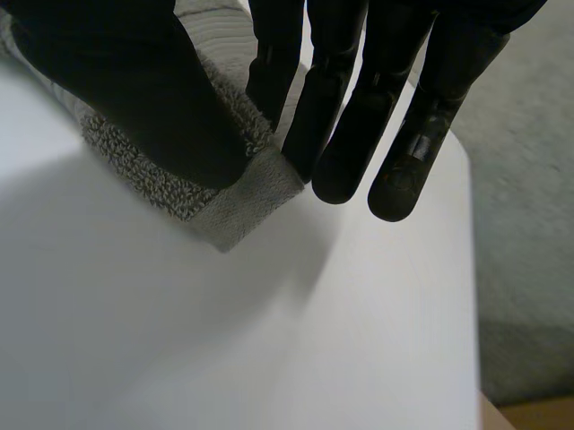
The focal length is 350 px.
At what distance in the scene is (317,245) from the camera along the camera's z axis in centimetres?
18.3

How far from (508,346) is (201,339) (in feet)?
2.734

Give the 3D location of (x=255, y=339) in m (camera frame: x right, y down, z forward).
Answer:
(-0.011, 0.047, 0.130)

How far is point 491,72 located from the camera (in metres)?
0.529

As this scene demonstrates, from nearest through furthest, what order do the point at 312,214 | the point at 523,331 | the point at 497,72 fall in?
1. the point at 312,214
2. the point at 497,72
3. the point at 523,331

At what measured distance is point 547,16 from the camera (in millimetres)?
475

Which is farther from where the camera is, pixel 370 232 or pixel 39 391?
pixel 370 232

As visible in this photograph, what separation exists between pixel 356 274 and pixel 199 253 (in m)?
0.096

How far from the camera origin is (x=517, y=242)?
2.071ft

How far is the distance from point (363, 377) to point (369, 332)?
2.4 cm

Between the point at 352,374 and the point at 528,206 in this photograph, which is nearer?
the point at 352,374

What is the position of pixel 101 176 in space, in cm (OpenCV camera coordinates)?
(-6.2, -1.2, 12.1)

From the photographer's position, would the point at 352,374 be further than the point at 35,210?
Yes

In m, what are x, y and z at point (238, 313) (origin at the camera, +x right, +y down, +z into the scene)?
(-0.017, 0.038, 0.131)

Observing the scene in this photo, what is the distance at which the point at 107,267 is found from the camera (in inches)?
4.24

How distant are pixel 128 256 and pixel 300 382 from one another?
0.078m

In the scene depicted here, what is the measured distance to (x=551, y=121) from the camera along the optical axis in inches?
20.73

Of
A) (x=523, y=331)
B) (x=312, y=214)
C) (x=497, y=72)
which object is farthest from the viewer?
(x=523, y=331)

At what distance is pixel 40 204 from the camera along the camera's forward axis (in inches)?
4.07

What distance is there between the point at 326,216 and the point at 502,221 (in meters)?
0.560

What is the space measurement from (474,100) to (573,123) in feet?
0.454

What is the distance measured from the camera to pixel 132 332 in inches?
4.09

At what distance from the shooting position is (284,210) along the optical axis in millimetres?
178
